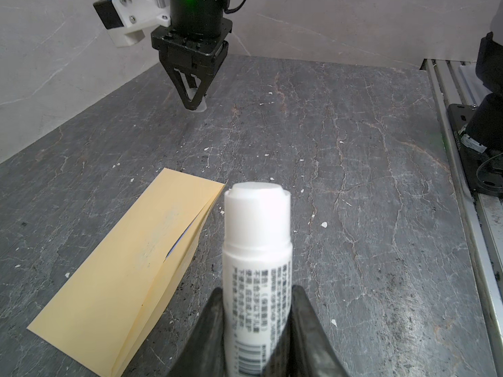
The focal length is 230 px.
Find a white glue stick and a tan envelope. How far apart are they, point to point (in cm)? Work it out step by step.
White glue stick: pixel (257, 247), depth ~ 7.0 cm
Tan envelope: pixel (102, 313), depth ~ 22.9 cm
Offset across the image ~ 19.0 cm
Depth offset = 22.9 - 7.0 = 15.9 cm
Distance = sqrt(offset across the image**2 + depth offset**2) = sqrt(19.0**2 + 15.9**2) = 24.8 cm
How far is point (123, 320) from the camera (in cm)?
22.3
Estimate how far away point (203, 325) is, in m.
0.066
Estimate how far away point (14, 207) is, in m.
0.332
